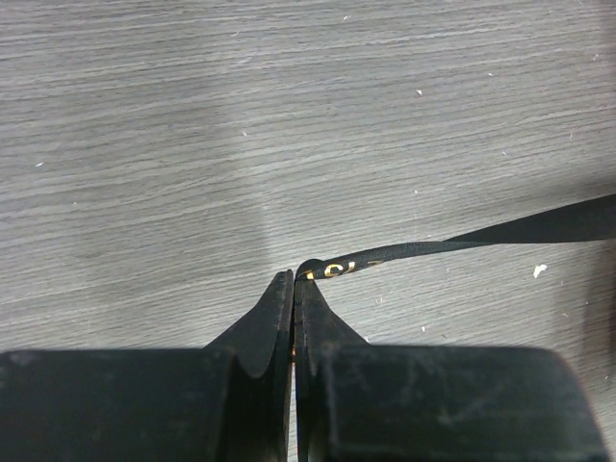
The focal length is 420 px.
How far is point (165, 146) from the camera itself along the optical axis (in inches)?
7.63

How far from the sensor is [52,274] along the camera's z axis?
188 millimetres

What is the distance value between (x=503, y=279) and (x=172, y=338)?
19.1 cm

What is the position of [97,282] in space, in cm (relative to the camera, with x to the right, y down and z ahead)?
(-9.9, 2.4, 19.3)

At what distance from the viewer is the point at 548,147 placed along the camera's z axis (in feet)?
0.812

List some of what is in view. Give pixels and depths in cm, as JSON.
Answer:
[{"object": "black printed ribbon", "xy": [565, 221], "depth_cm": 25.2}]

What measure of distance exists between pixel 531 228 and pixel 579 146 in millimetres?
59

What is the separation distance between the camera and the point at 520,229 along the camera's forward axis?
9.75 inches

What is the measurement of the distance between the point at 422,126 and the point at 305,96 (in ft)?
0.217

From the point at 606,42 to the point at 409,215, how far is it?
0.531 feet

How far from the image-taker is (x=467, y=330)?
0.247 meters

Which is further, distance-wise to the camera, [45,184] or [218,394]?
[45,184]

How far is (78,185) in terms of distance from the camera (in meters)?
0.186

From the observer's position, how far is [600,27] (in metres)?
0.247

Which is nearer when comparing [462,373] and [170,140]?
[462,373]

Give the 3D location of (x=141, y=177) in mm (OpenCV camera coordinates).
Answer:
(-78, -25, 193)

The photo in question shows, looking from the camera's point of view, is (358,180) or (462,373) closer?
(462,373)

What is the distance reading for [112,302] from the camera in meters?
0.196
